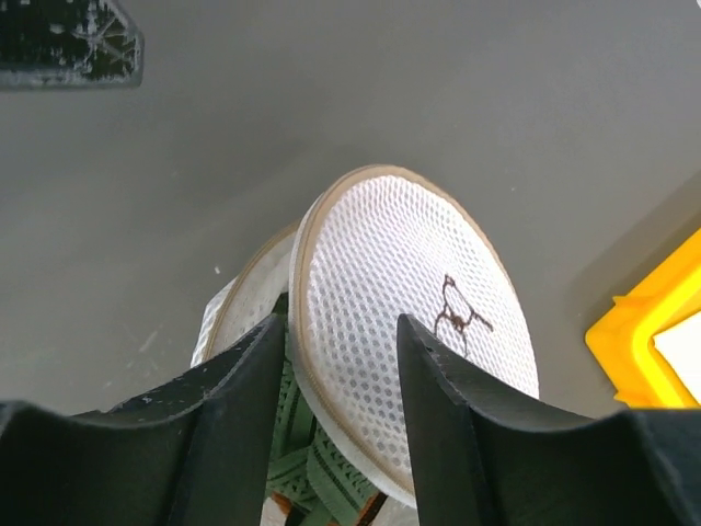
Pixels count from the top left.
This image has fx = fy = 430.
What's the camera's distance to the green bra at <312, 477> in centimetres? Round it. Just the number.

15

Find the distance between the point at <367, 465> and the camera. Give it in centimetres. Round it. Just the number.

14

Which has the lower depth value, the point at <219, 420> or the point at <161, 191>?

point at <219, 420>

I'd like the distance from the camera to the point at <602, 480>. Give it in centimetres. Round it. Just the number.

4

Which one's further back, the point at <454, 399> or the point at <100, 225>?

point at <100, 225>

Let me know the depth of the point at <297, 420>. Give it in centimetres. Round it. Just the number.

16

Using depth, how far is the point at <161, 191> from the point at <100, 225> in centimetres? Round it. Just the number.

4

